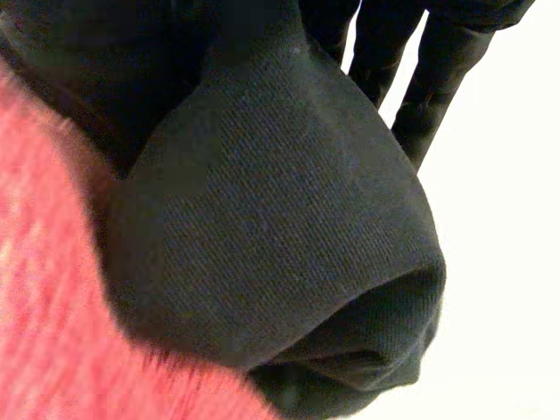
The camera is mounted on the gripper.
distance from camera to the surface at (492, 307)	0.471 meters.
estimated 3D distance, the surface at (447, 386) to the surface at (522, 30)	0.520 meters.
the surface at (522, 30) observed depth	0.518 meters.
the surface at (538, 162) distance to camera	0.497 meters.
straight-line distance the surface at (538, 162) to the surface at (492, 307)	0.215 meters.
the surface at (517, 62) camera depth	0.519 meters.
